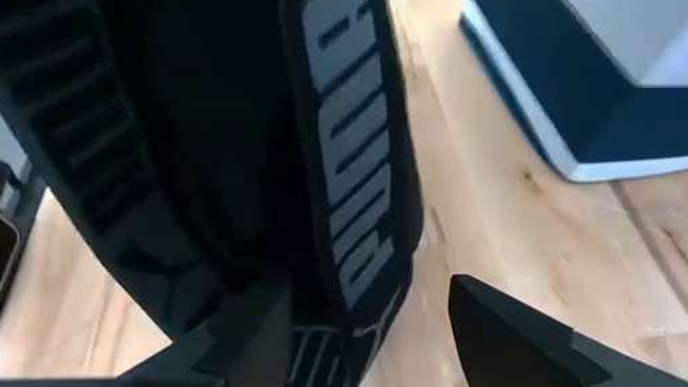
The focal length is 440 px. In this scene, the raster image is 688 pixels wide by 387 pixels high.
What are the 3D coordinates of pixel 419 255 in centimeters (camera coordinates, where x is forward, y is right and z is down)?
(25.0, 4.3, 3.5)

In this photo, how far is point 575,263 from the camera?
250 millimetres

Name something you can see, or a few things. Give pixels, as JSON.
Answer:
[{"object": "lettered band", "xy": [352, 158]}]

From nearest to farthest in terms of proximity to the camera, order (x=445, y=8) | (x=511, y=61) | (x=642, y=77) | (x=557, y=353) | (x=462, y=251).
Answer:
(x=557, y=353) → (x=642, y=77) → (x=462, y=251) → (x=511, y=61) → (x=445, y=8)

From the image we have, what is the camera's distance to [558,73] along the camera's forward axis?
0.268 meters

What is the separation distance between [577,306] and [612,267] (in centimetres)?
3.7

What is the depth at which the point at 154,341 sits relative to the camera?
0.214 metres

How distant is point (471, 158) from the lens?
298 mm

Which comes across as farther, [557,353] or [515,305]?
[515,305]

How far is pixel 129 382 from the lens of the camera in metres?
0.034

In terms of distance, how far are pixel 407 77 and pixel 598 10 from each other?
14.6 centimetres

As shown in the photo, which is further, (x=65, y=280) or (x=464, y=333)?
(x=65, y=280)

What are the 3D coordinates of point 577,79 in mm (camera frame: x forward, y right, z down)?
(253, 133, -65)

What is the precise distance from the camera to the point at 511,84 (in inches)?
12.68

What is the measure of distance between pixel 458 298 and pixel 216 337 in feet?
0.183

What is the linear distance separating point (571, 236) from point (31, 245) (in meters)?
0.318

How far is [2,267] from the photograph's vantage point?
221mm

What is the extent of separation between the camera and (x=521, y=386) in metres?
0.073
